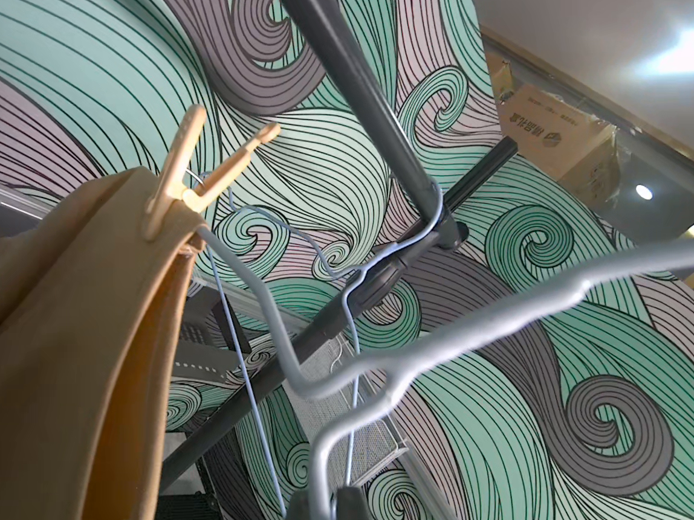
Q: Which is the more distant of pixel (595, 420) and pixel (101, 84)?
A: Pixel (595, 420).
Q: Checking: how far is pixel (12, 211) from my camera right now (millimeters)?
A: 383 mm.
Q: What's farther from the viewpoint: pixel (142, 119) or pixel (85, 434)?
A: Pixel (142, 119).
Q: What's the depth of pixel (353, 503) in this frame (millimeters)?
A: 82 mm.
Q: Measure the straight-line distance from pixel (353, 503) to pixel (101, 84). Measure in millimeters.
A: 447 mm.
